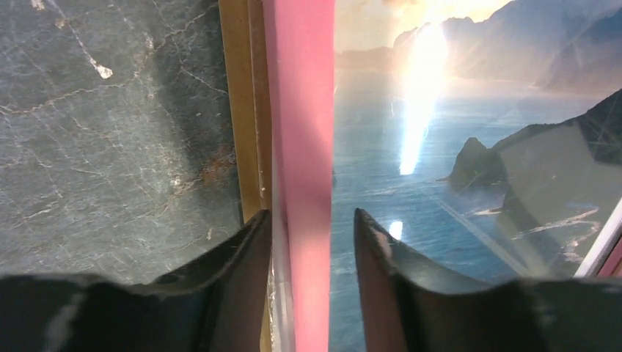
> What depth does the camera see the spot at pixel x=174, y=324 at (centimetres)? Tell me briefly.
Somewhere near 4.9 centimetres.
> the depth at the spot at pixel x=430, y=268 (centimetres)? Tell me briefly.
I'd say 8.1 centimetres.
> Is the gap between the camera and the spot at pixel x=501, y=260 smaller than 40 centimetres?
Yes
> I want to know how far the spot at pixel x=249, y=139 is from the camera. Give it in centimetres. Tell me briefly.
Maybe 14.1 centimetres.
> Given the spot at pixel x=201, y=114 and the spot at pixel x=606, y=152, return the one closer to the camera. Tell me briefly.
Closer: the spot at pixel x=201, y=114
